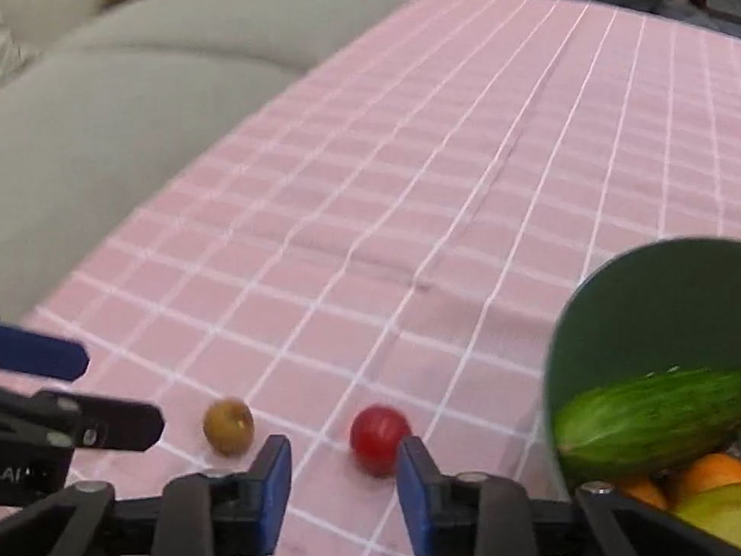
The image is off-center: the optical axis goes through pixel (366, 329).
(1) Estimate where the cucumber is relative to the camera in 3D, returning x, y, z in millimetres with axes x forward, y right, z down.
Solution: (171, 104, 37)
